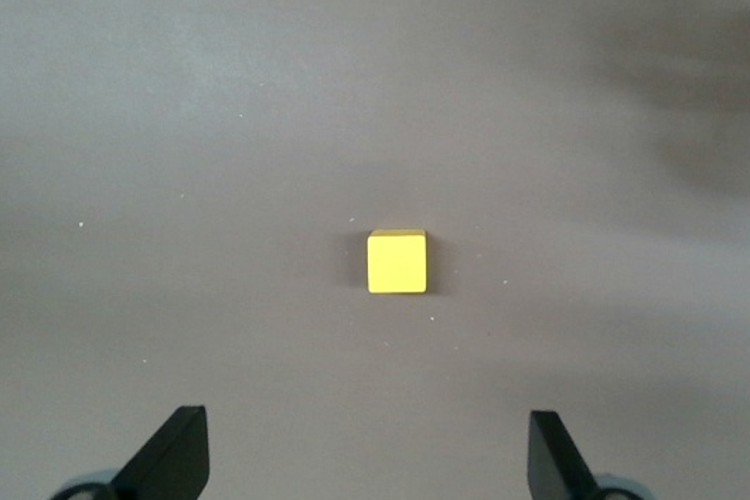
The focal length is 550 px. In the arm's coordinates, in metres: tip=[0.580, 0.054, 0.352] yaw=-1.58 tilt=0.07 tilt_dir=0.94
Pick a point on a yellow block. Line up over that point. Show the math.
Yellow block: at (398, 271)
Going straight down, the gripper lands at: (413, 265)
Error right in the image ≈ -0.012 m
Error up in the image ≈ -0.004 m
Image right, in the arm's axes = (cos(yaw), sin(yaw)) = (cos(-1.58), sin(-1.58)) = (-0.009, -1.000)
Image up, in the arm's axes = (-sin(yaw), cos(yaw)) = (1.000, -0.009)
Move = error right * image right + error up * image up = -0.012 * (-0.009, -1.000) + (-0.004) * (1.000, -0.009) = (-0.004, 0.012) m
Goal = tip + move = (0.580, 0.054) + (-0.004, 0.012) = (0.576, 0.066) m
Distance to move = sqrt((-0.004)^2 + 0.012^2) = 0.013 m
Lined up before the move (within 0.02 m)? 0.013 < 0.02, so yes
